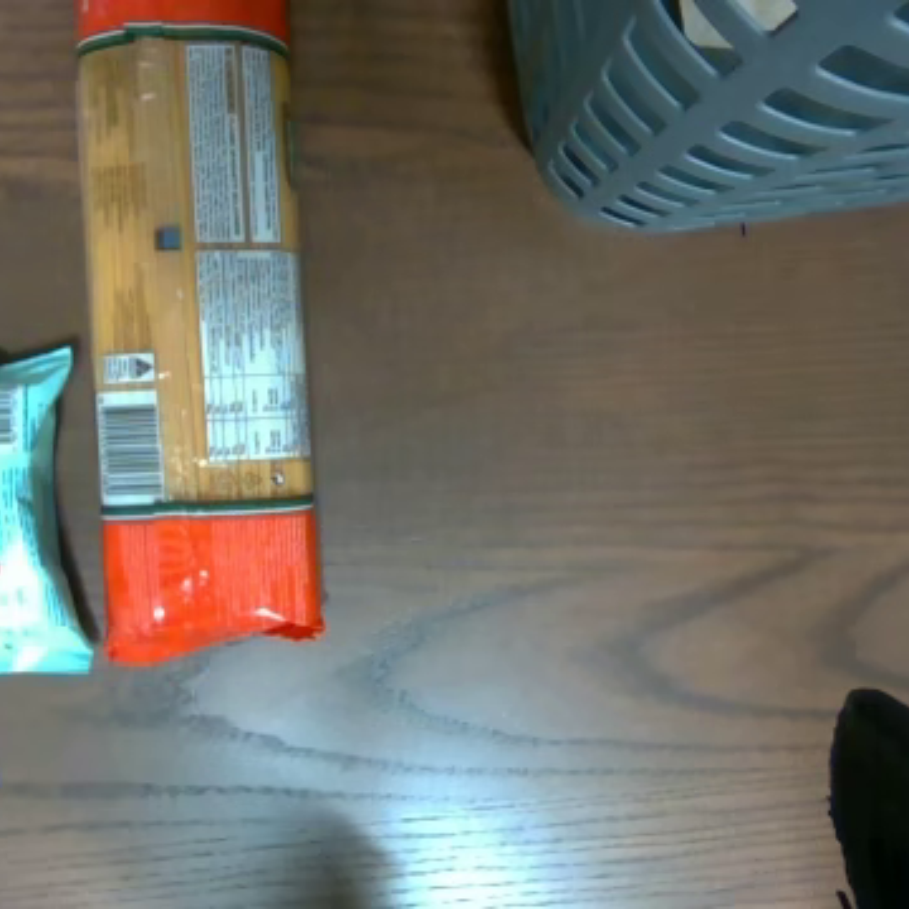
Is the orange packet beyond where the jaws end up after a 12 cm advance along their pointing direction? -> Yes
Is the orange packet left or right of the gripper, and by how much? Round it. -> 7 cm left
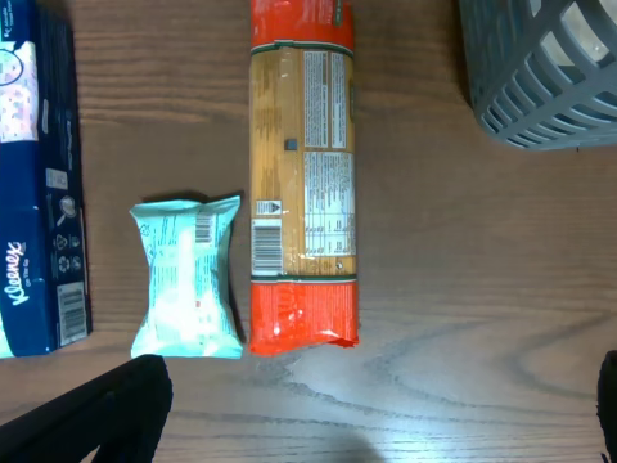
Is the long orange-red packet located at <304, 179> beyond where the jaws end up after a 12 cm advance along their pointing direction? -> Yes
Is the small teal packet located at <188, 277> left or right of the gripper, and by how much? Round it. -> 14 cm left
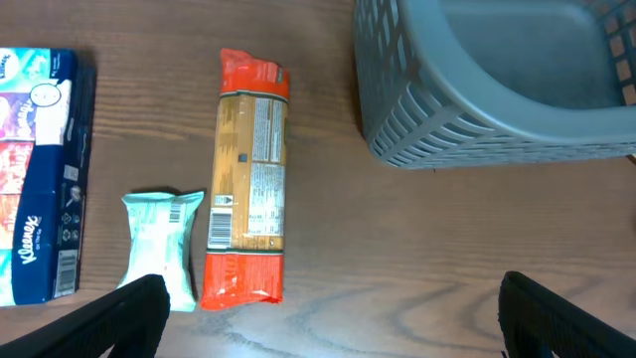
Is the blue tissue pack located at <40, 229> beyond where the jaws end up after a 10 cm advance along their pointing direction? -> Yes
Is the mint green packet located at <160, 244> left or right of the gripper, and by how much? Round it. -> 17 cm left
